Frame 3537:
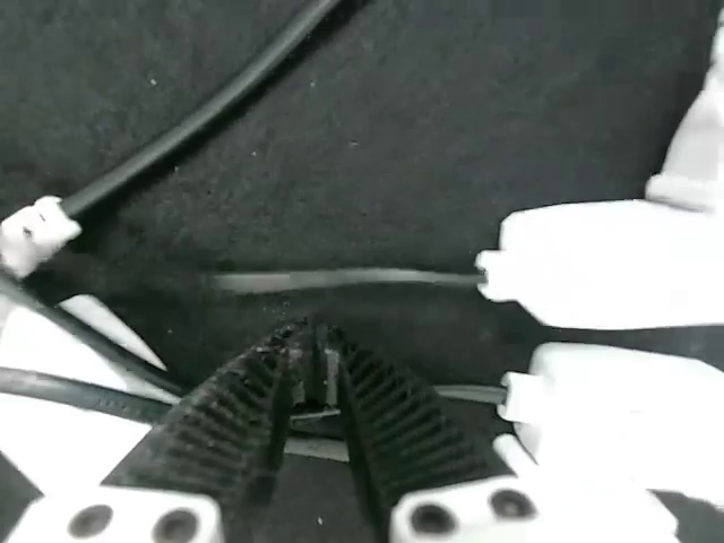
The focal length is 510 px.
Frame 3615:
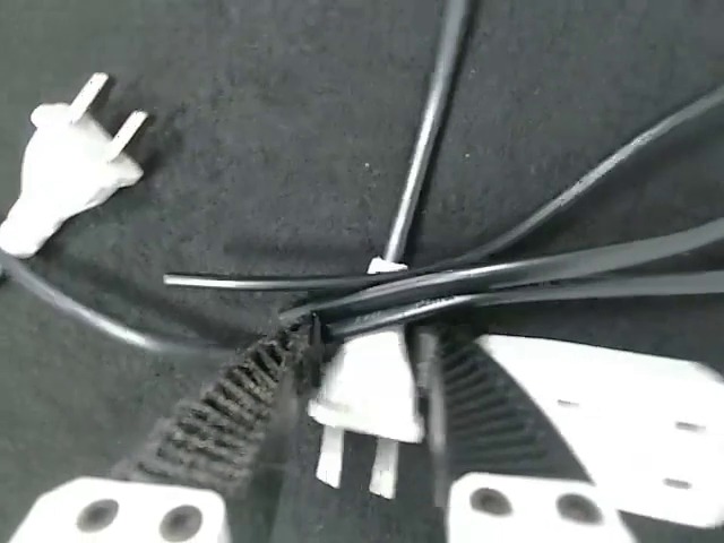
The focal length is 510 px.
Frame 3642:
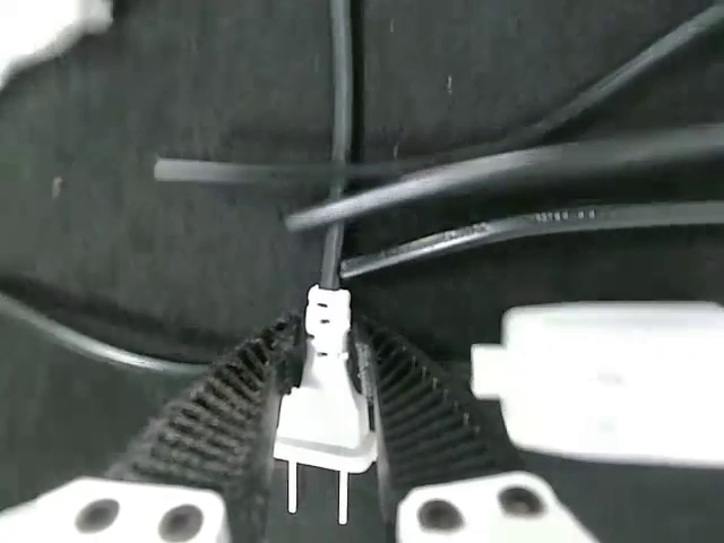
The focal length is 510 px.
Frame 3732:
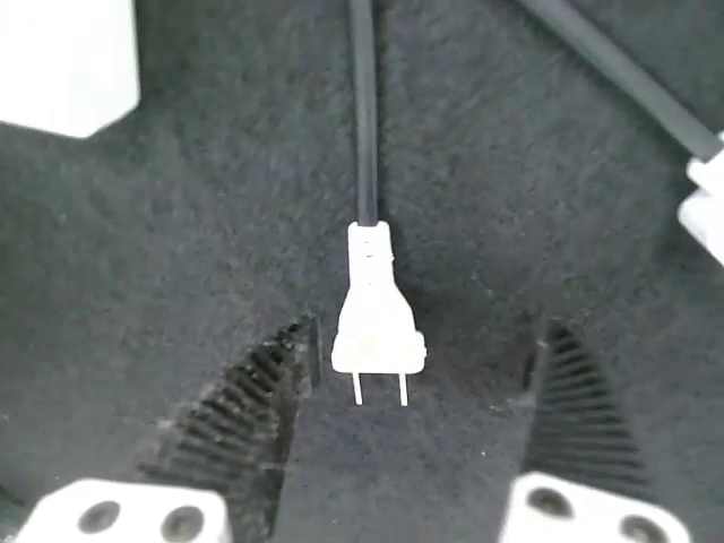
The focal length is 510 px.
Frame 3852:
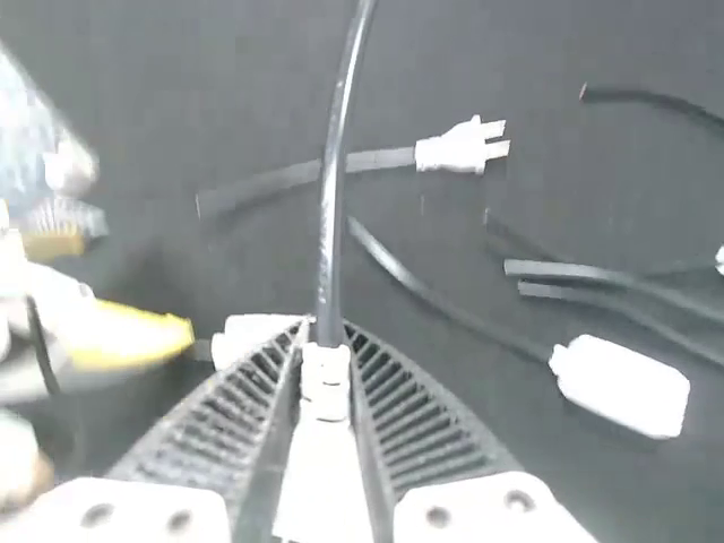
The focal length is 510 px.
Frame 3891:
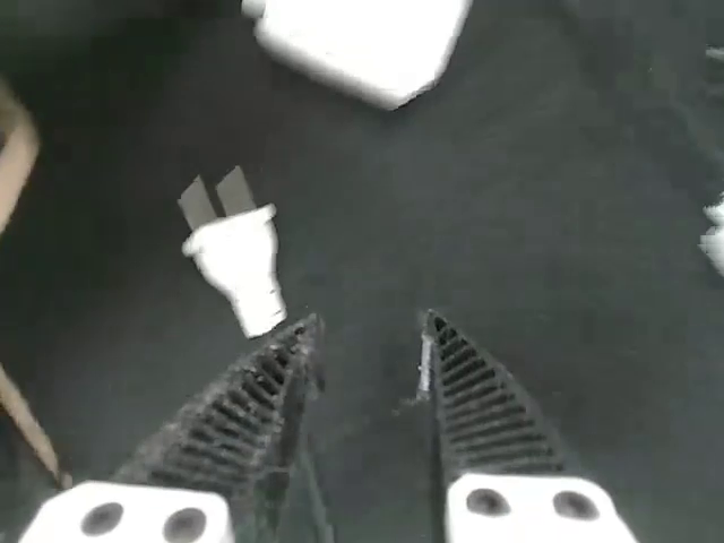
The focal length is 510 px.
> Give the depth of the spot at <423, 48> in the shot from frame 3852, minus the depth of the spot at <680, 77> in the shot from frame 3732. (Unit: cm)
23.0 cm
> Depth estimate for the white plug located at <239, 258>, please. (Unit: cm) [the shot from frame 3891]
About 17.5 cm
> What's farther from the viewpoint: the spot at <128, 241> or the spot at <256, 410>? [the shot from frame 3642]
The spot at <128, 241>
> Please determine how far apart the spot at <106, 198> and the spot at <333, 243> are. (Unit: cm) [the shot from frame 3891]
About 7.6 cm
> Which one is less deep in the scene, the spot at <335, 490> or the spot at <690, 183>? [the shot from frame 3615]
The spot at <690, 183>
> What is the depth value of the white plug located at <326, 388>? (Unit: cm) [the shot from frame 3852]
About 11.9 cm
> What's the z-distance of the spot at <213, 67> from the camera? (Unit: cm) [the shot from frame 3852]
About 33.3 cm
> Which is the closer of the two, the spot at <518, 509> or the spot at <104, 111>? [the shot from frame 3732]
The spot at <518, 509>
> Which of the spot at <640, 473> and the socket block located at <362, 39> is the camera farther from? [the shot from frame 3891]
The spot at <640, 473>
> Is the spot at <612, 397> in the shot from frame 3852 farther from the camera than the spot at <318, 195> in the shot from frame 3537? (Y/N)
Y
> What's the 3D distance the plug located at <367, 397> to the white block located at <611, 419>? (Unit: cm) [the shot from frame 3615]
About 5.3 cm
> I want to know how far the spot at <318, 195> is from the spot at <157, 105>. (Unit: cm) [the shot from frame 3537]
About 3.9 cm
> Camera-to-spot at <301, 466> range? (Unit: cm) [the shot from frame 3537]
About 13.9 cm
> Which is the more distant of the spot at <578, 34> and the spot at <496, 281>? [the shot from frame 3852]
The spot at <578, 34>
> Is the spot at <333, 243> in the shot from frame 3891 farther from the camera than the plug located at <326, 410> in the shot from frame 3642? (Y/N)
Y
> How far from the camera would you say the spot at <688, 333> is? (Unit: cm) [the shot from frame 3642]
About 11.2 cm
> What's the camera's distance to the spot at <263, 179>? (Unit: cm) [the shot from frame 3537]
About 11.6 cm
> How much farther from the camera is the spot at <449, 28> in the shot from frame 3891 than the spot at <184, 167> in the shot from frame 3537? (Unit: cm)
6.0 cm
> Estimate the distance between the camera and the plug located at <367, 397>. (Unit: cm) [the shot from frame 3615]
About 11.7 cm
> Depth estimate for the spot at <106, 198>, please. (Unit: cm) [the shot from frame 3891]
About 17.0 cm
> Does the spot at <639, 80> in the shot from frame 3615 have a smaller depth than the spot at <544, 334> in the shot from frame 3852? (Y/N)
Y
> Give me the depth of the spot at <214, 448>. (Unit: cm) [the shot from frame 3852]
About 8.6 cm
